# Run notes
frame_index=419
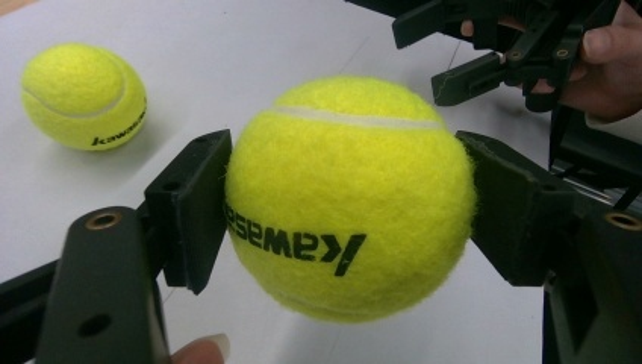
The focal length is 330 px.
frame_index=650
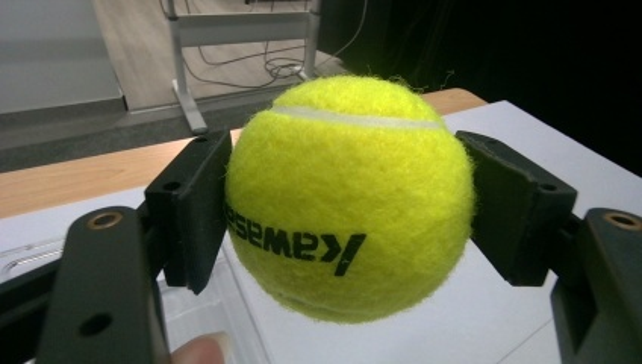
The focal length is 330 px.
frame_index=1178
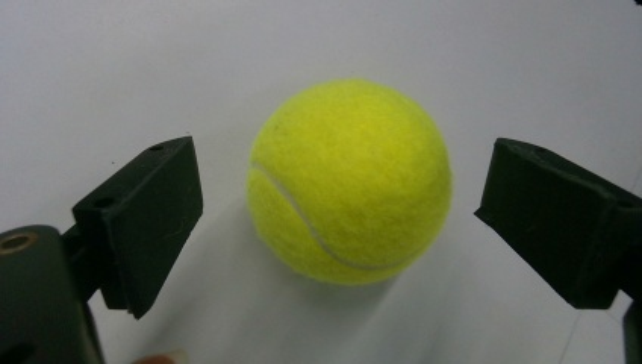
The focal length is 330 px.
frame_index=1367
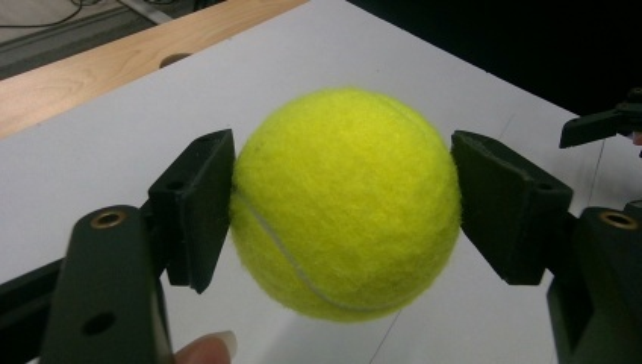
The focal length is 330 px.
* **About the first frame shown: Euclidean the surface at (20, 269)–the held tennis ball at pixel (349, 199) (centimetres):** 20.0
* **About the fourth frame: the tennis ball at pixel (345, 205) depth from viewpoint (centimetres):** 8.3
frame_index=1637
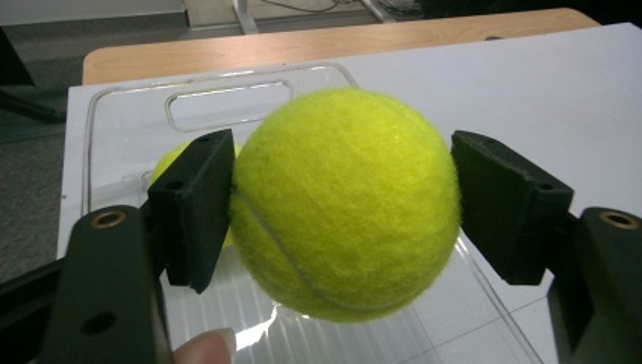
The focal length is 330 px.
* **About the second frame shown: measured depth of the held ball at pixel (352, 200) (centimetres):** 7.2
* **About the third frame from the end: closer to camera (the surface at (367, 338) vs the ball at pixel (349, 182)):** ball at pixel (349, 182)
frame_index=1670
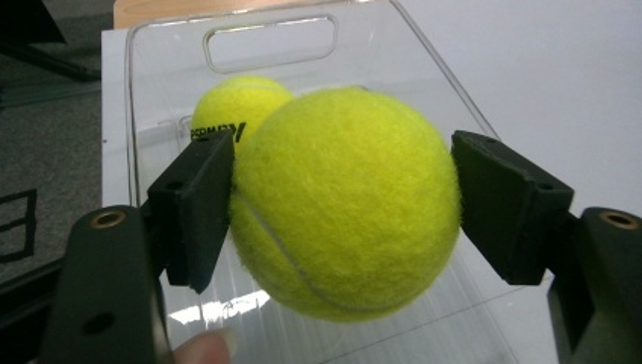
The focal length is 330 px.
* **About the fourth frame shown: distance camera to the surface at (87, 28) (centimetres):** 144.7
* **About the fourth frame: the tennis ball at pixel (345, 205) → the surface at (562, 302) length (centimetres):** 5.2
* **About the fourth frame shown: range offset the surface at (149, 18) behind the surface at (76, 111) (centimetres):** 127.1
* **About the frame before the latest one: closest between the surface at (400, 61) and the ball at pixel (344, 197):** ball at pixel (344, 197)
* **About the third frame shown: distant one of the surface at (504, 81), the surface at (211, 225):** surface at (504, 81)
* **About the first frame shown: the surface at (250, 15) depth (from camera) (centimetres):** 35.8
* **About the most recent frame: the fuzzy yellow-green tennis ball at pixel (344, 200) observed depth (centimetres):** 8.2
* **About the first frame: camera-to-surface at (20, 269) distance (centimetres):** 17.4
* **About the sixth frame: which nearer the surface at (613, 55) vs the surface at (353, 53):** surface at (353, 53)
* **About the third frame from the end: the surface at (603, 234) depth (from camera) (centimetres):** 6.5
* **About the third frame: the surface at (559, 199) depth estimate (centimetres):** 7.0
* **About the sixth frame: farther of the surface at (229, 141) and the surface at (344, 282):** surface at (229, 141)
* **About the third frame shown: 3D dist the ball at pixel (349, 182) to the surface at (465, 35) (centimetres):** 17.2
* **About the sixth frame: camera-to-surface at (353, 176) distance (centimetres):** 8.3
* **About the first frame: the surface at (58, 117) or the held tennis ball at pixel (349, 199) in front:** held tennis ball at pixel (349, 199)
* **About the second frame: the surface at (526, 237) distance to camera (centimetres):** 7.9
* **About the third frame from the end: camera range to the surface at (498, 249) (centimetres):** 8.6
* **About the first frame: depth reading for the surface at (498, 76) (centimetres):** 20.0
